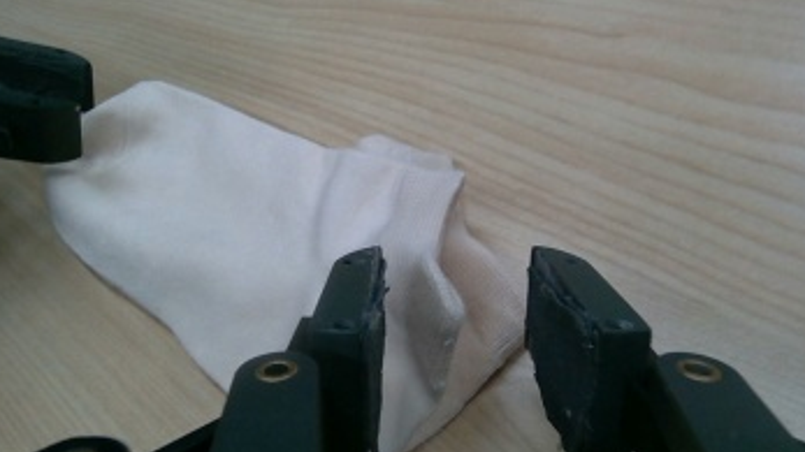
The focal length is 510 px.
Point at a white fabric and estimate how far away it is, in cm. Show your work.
Pixel: (209, 209)
Edge pixels: (223, 386), (332, 148)
Apparent size = √((332 − 223)² + (386 − 148)²) = 262 px
Physical size ≈ 8.4 cm
Depth = focal length × physical size / apparent size = 510 × 8.4 / 262 = 16.4 cm
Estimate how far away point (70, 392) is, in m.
0.165
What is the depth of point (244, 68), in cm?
23.3
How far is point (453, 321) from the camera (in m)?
0.103
